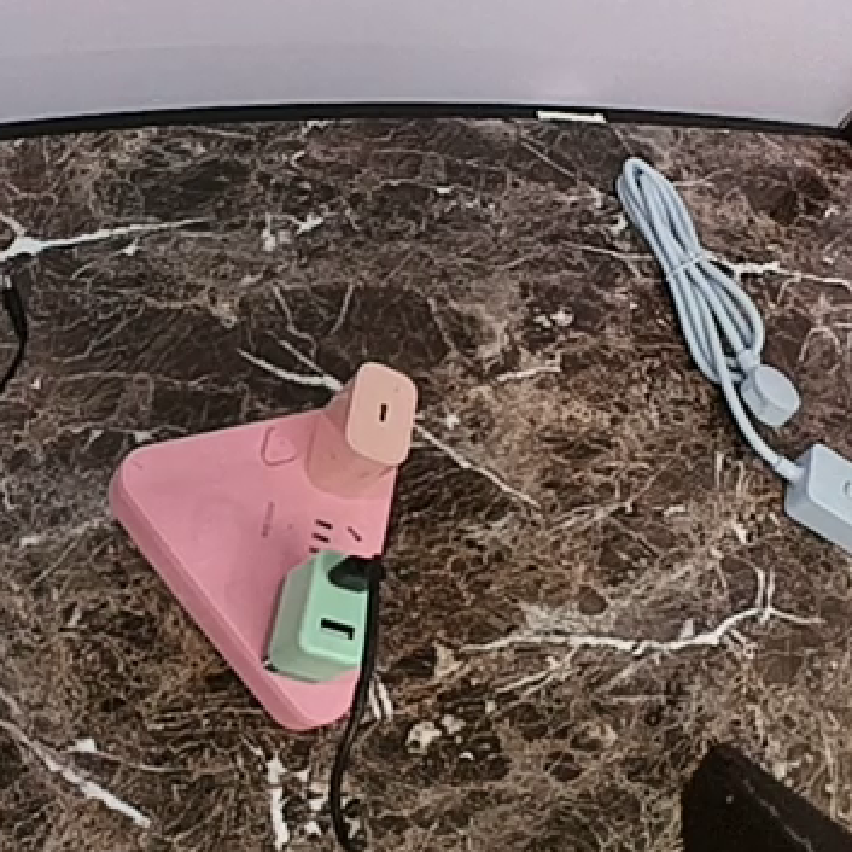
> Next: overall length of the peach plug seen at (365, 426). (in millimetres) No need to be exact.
Maybe 57 mm.
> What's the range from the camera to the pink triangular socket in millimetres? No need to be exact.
The camera is 321 mm from the pink triangular socket.
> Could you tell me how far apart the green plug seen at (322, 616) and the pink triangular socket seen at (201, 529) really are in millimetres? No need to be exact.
Somewhere around 69 mm.
